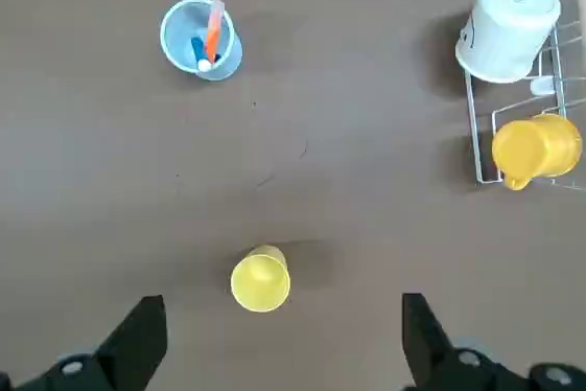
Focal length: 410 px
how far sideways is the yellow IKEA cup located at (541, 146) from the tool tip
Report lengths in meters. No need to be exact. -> Right: 0.25 m
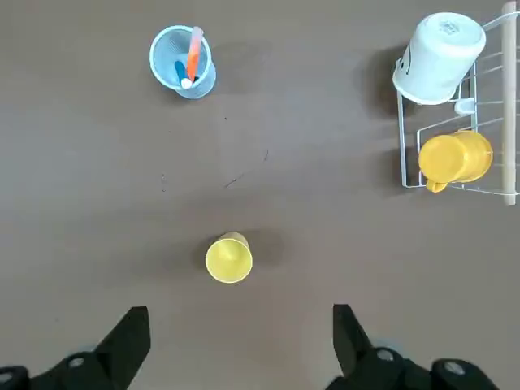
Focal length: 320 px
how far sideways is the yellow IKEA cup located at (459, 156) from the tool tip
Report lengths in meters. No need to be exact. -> Right: 0.27 m
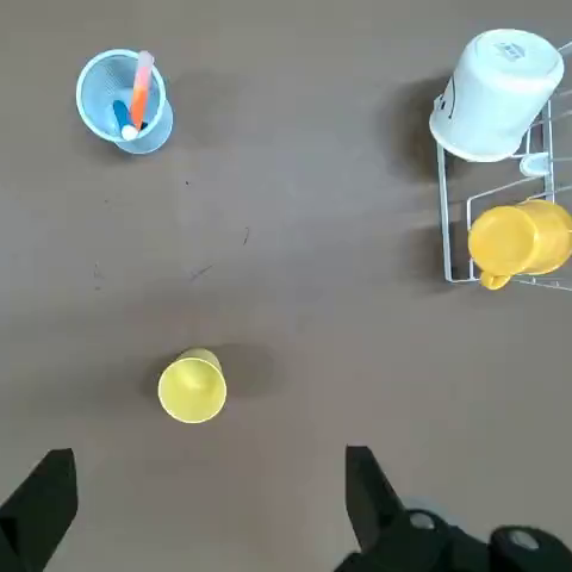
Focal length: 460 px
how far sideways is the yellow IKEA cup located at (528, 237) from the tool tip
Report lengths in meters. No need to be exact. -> Right: 0.27 m
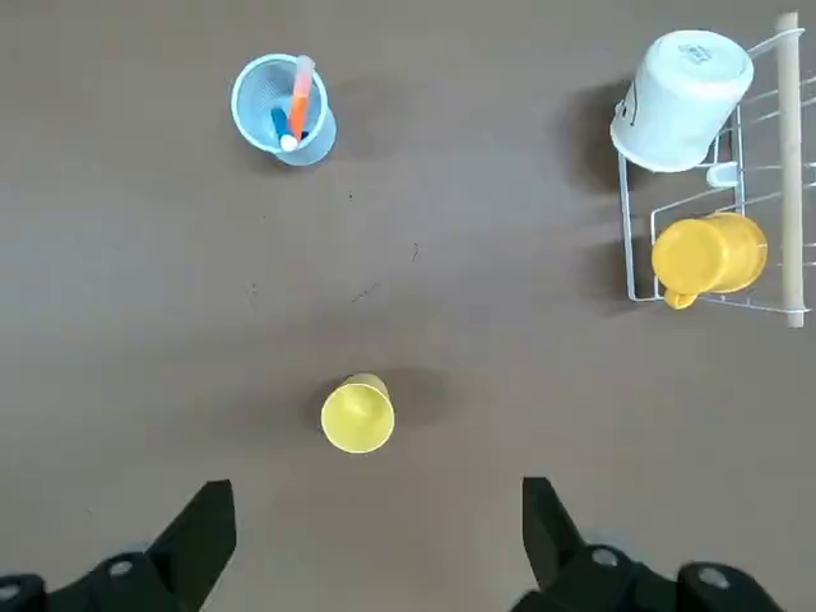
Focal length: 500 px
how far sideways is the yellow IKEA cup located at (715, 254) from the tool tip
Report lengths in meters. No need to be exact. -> Right: 0.26 m
